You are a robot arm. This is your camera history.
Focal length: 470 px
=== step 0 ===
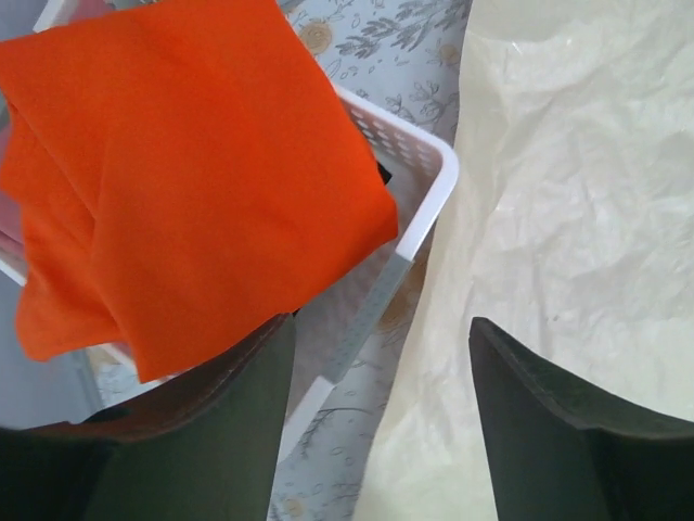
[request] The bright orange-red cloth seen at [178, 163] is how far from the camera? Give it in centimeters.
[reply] 26.3
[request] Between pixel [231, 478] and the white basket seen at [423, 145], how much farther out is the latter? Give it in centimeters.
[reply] 16.5
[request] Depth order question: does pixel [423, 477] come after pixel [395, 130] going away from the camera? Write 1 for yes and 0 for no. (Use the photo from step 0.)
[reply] 1
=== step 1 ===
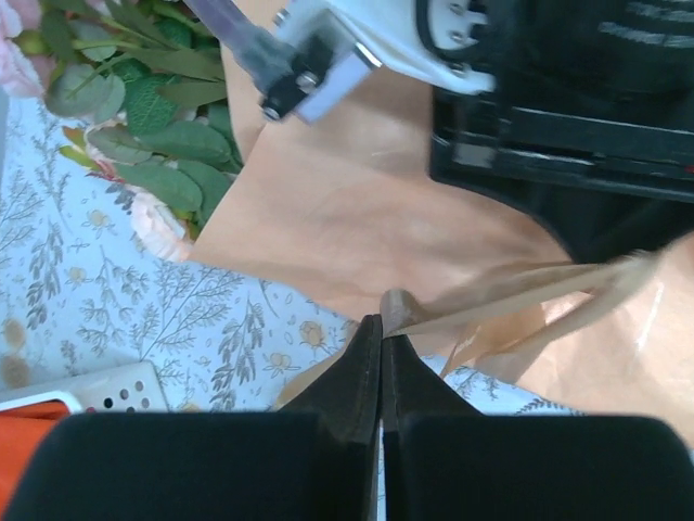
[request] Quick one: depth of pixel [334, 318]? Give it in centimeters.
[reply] 34.0
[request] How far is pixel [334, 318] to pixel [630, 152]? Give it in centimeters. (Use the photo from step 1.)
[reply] 24.6
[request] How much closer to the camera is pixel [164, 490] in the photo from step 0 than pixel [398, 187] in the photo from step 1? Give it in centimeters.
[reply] 18.0
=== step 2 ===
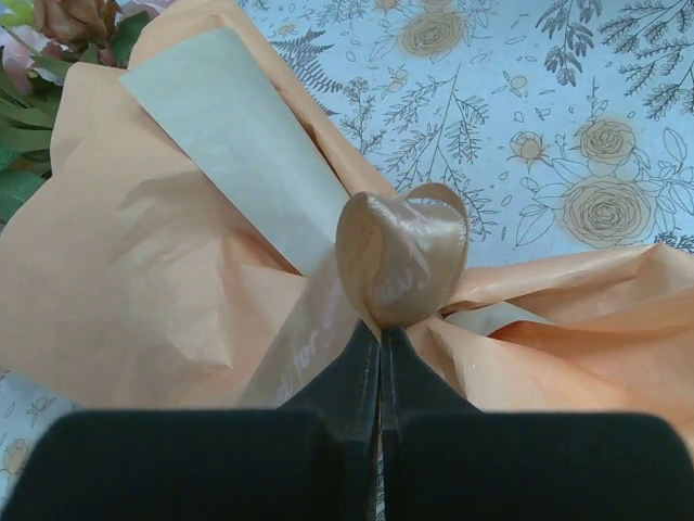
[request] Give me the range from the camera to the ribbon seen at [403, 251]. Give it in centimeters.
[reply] 11.8
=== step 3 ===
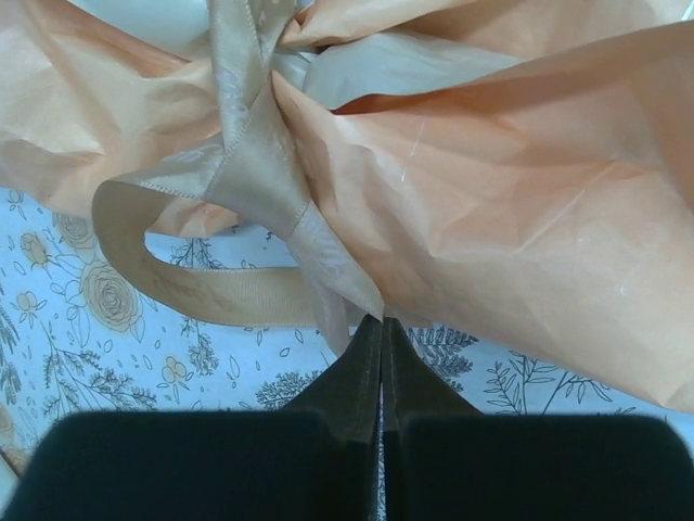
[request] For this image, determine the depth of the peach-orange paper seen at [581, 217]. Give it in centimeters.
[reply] 11.7
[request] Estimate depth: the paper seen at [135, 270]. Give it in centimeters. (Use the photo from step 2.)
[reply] 19.7
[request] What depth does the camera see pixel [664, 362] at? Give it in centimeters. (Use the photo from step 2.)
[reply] 14.7
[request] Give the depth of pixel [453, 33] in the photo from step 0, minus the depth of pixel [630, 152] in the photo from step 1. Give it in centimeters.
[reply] 21.4
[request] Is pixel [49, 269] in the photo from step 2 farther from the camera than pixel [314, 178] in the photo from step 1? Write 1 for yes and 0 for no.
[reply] 0
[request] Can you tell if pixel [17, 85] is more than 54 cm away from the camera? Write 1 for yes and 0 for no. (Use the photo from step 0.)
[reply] 0
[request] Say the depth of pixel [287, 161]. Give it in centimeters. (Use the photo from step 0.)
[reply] 26.4
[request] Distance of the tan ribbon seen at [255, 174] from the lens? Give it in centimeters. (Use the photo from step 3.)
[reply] 13.4
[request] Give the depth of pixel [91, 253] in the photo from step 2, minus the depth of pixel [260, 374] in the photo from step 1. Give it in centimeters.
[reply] -17.0
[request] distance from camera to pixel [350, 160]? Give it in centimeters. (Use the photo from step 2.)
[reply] 19.6
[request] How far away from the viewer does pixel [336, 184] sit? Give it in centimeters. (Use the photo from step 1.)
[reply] 25.4
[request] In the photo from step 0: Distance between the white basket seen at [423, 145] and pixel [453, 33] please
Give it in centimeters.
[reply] 13.4
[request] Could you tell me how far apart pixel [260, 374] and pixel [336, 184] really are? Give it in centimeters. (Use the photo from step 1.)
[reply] 18.5
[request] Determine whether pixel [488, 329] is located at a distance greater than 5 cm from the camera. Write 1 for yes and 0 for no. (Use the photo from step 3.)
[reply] 1
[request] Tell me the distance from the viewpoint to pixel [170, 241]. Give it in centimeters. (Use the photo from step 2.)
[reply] 19.7
